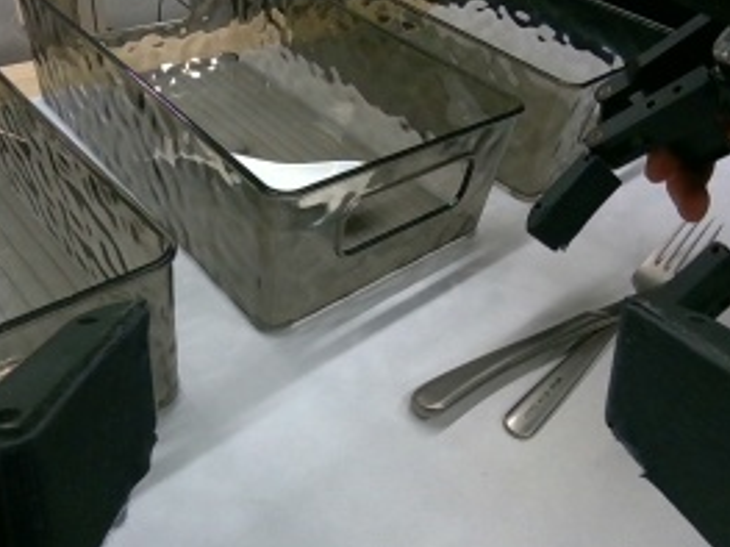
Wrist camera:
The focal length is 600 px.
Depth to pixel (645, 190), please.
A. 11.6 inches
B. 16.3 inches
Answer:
B
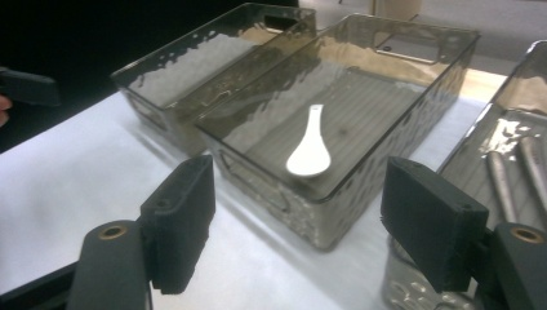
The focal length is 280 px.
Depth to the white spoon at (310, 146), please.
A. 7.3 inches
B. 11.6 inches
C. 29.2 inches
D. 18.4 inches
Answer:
B
